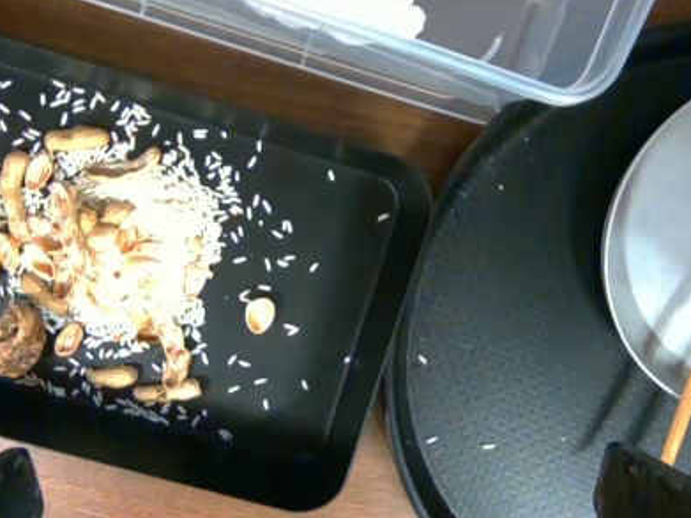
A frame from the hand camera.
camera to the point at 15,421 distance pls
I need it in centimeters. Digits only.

29.4

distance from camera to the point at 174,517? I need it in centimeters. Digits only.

33.1

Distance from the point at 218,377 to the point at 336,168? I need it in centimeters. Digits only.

13.3

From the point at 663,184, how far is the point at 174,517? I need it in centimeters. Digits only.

33.6

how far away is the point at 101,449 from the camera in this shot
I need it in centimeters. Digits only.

29.5

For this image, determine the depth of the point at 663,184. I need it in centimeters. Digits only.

31.9

